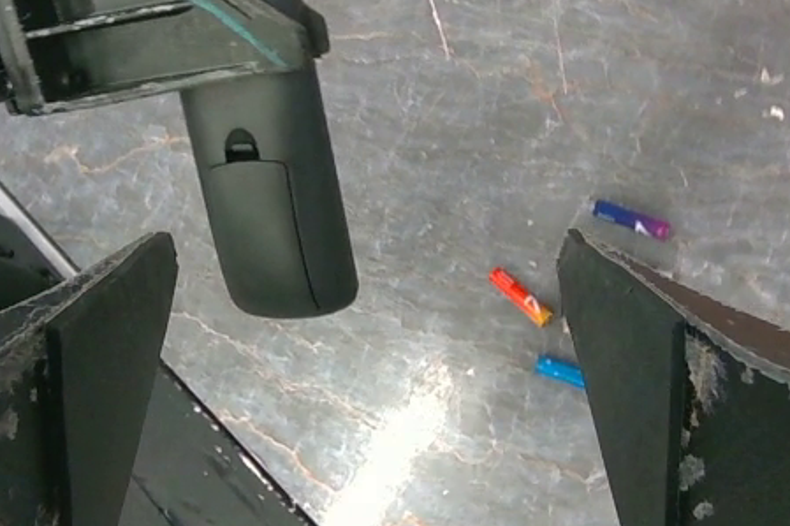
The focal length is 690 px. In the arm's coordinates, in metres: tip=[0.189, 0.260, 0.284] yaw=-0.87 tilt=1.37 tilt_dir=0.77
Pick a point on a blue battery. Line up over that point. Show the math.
Blue battery: pixel (549, 366)
Going straight down, the gripper lands at: (544, 409)
Offset right in the picture ~ 0.006 m
Offset up in the picture ~ 0.021 m
Picture right, in the arm's axes = (cos(yaw), sin(yaw)) = (cos(-0.87), sin(-0.87)) = (0.645, -0.764)
Picture up, in the arm's axes = (-sin(yaw), cos(yaw)) = (0.764, 0.645)
Move = offset right * picture right + offset up * picture up = 0.006 * (0.645, -0.764) + 0.021 * (0.764, 0.645) = (0.020, 0.009) m
Target = tip + move = (0.189, 0.260) + (0.020, 0.009) = (0.209, 0.269) m
Distance to move = sqrt(0.020**2 + 0.009**2) = 0.022 m
Lined up before moving (within 0.02 m)? 0.022 >= 0.02, so no
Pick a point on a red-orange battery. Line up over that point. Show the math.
Red-orange battery: pixel (539, 314)
Going straight down, the gripper lands at: (544, 409)
Offset right in the picture ~ 0.005 m
Offset up in the picture ~ 0.051 m
Picture right, in the arm's axes = (cos(yaw), sin(yaw)) = (cos(-0.87), sin(-0.87)) = (0.645, -0.764)
Picture up, in the arm's axes = (-sin(yaw), cos(yaw)) = (0.764, 0.645)
Move = offset right * picture right + offset up * picture up = 0.005 * (0.645, -0.764) + 0.051 * (0.764, 0.645) = (0.042, 0.029) m
Target = tip + move = (0.189, 0.260) + (0.042, 0.029) = (0.231, 0.289) m
Distance to move = sqrt(0.042**2 + 0.029**2) = 0.051 m
Lined up before moving (within 0.02 m)? 0.051 >= 0.02, so no
